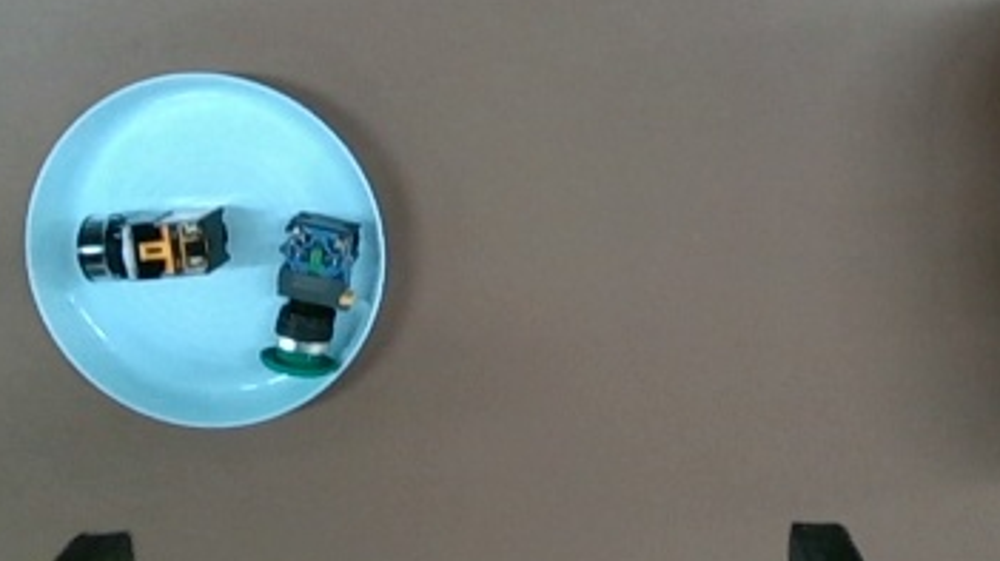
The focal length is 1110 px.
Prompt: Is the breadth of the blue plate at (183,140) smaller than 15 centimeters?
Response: No.

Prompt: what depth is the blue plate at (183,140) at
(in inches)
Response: 22.5 inches, roughly.

